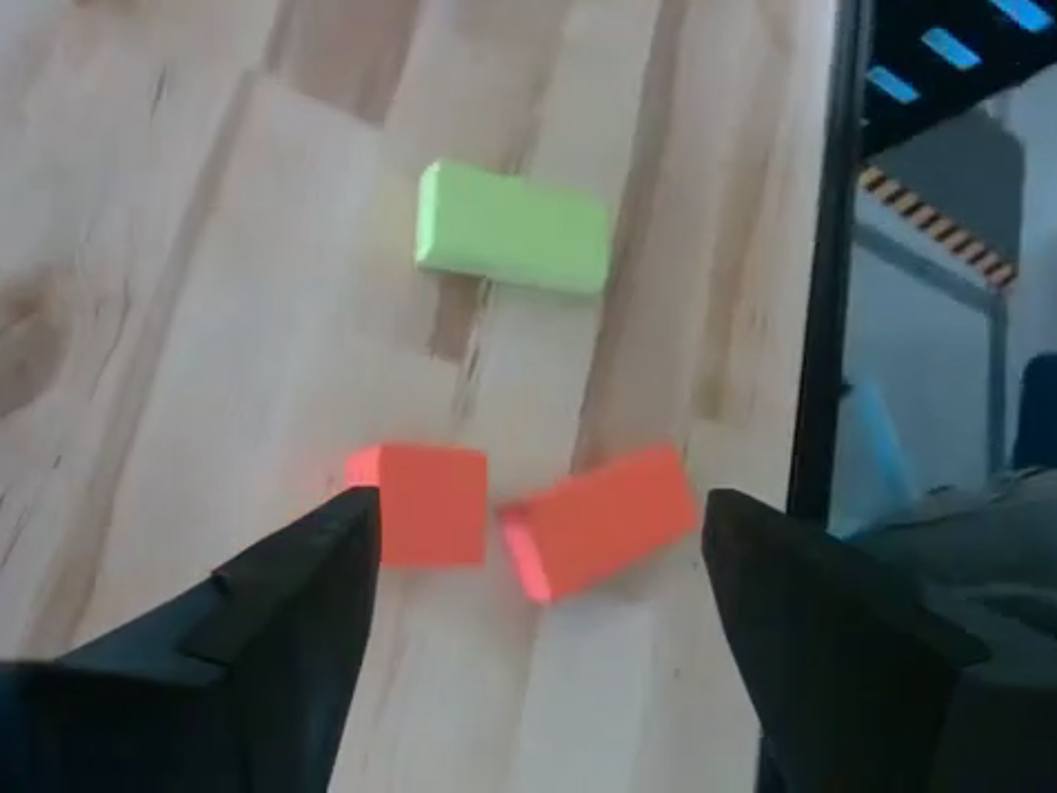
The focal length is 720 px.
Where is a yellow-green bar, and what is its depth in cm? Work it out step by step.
Position in the image: (516, 227)
Edges: (416, 212), (611, 246)
Apparent size = √((611 - 416)² + (246 - 212)²) = 198 px
True size ≈ 6.5 cm
Depth = focal length · true size / apparent size = 720 · 6.5 / 198 = 23.6 cm
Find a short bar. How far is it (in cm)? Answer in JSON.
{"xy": [602, 520], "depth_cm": 21.3}
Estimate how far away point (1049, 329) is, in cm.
201.4
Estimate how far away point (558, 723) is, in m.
0.21
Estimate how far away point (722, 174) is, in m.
0.28
